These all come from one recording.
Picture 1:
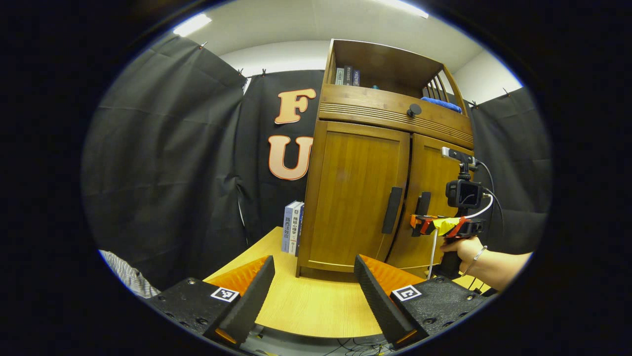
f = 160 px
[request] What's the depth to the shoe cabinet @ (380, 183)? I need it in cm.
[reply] The range from the camera to the shoe cabinet @ (380, 183) is 41.1 cm.
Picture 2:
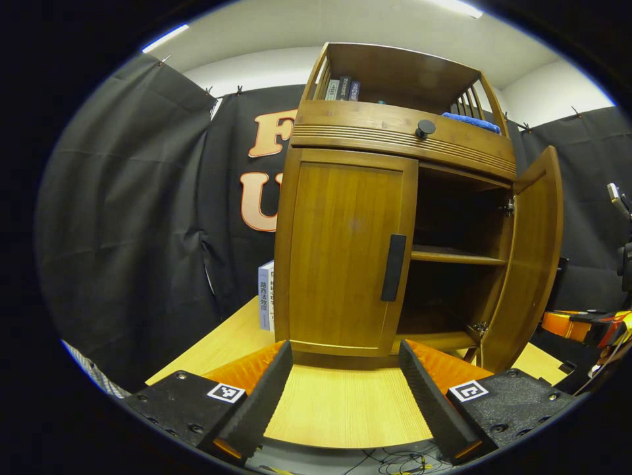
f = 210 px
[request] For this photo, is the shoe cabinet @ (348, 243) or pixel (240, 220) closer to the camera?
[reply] Between the shoe cabinet @ (348, 243) and pixel (240, 220), the one closer to the camera is the shoe cabinet @ (348, 243).
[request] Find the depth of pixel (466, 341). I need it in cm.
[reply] Along the camera's viewing axis, pixel (466, 341) is 42.6 cm out.
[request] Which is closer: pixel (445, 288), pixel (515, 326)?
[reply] Between pixel (445, 288) and pixel (515, 326), the one closer to the camera is pixel (515, 326).
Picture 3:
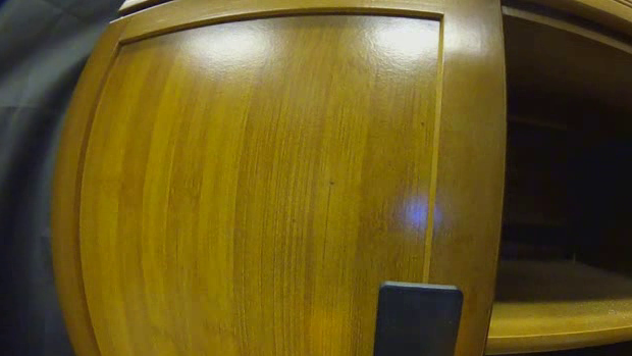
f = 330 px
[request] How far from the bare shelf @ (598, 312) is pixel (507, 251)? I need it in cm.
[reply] In the real scene, pixel (507, 251) and the bare shelf @ (598, 312) are separated by 31.2 cm, point to point.
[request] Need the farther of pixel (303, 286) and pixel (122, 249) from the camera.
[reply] For pixel (303, 286) versus pixel (122, 249), the deeper object is pixel (122, 249).
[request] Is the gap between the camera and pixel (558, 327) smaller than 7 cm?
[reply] no
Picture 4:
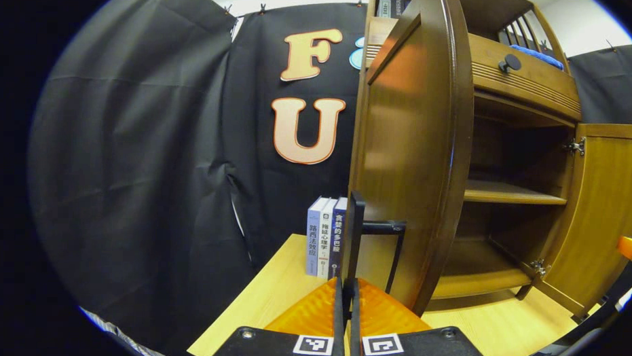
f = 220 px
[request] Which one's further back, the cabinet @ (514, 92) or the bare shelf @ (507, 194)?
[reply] From the camera's viewpoint, the farther of the cabinet @ (514, 92) and the bare shelf @ (507, 194) is the bare shelf.
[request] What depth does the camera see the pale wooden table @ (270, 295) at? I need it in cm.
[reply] Looking through the camera, the pale wooden table @ (270, 295) is about 52.4 cm away.
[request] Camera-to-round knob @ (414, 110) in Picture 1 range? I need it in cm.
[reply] The round knob @ (414, 110) in Picture 1 has a depth from the camera of 34.6 cm.
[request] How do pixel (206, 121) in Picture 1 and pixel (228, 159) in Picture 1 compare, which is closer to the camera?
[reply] Looking at pixel (206, 121) in Picture 1 and pixel (228, 159) in Picture 1, the camera sits closer to pixel (206, 121) in Picture 1.
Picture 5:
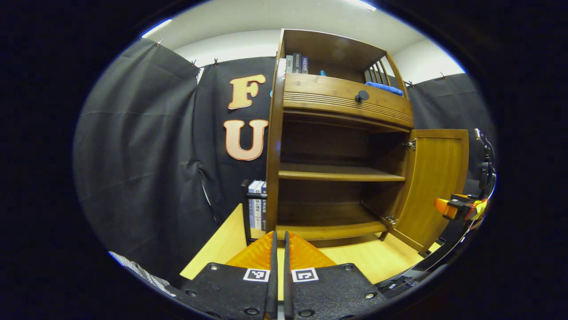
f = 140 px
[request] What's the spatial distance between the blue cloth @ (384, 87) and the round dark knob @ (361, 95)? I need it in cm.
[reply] In the real scene, the blue cloth @ (384, 87) and the round dark knob @ (361, 95) are separated by 19.9 cm, point to point.
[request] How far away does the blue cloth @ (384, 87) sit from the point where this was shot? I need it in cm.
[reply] From the viewpoint of this photo, the blue cloth @ (384, 87) is 38.5 cm away.
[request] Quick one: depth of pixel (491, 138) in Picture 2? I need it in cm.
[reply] The depth of pixel (491, 138) in Picture 2 is 33.2 cm.
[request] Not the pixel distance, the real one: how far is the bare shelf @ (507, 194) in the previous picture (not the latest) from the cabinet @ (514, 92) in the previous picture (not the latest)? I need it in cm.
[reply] A string stretched from the bare shelf @ (507, 194) in the previous picture (not the latest) to the cabinet @ (514, 92) in the previous picture (not the latest) would measure 25.5 cm.
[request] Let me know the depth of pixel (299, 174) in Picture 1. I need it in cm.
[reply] The depth at pixel (299, 174) in Picture 1 is 100.7 cm.
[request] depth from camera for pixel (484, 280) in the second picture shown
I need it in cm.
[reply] The picture puts pixel (484, 280) in the second picture shown at a depth of 44.6 cm.
